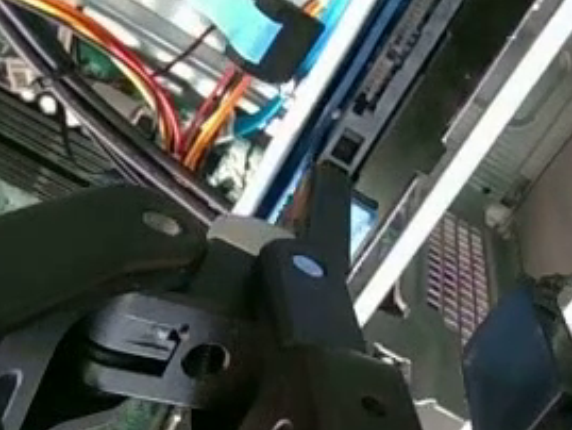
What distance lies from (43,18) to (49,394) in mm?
198

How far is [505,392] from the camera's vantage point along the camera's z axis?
5.24 inches

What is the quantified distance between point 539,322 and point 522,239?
193 millimetres

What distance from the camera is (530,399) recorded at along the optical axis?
0.410 feet

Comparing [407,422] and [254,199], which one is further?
[254,199]

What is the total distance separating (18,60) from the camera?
0.33 m

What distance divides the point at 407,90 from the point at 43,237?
0.11m

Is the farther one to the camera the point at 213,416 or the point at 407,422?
the point at 213,416

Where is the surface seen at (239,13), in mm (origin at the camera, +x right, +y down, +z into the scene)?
(-8, -34, 151)

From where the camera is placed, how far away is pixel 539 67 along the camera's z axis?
183 mm

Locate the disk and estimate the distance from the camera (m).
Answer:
(405, 37), 0.188 m

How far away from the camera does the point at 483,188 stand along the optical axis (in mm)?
355

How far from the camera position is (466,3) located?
182 mm

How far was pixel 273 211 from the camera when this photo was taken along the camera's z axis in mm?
213

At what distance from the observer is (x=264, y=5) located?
15.0 centimetres

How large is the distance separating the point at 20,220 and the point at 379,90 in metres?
0.11

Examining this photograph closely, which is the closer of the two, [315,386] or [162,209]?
[315,386]

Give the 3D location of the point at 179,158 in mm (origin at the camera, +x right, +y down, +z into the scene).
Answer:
(-35, -18, 292)
